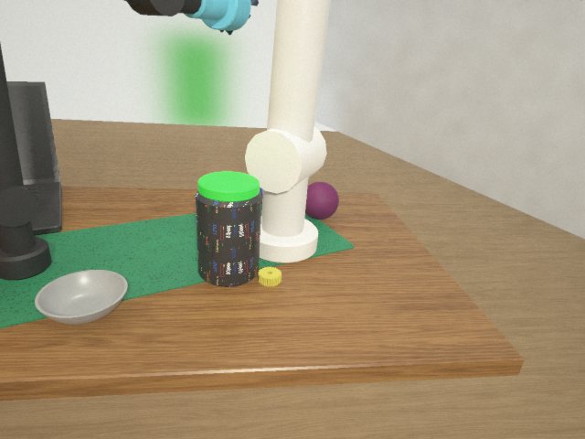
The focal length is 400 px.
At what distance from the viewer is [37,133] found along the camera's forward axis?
0.811 m

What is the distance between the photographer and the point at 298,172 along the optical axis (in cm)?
54.5

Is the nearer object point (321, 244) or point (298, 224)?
point (298, 224)

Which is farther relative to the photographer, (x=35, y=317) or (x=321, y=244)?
(x=321, y=244)

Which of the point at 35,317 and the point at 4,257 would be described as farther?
the point at 4,257

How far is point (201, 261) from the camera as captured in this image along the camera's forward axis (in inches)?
21.17

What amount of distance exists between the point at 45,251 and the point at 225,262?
0.820ft

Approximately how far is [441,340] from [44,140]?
0.827 meters

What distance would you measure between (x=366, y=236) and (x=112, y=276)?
426mm

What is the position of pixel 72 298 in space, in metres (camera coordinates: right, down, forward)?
(-0.271, 0.098, 0.490)

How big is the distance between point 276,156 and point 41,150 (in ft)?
1.835

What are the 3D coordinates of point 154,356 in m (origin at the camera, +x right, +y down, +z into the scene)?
(-0.148, 0.146, 0.423)

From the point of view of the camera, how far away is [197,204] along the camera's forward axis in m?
0.509

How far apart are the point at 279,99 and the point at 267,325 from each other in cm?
29.6

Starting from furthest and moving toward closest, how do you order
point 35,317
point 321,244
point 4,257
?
point 321,244 > point 4,257 > point 35,317

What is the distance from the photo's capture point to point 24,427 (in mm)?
1120

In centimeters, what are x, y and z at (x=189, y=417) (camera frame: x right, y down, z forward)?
(-30.8, 59.2, 118.6)

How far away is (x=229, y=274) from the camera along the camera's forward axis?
0.530 meters

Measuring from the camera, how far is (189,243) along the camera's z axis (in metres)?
0.648

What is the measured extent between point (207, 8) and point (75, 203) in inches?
17.77

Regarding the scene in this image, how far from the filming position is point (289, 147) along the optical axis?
21.18 inches

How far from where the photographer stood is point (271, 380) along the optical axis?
0.425 m

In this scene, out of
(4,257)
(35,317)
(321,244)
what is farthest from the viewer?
(321,244)
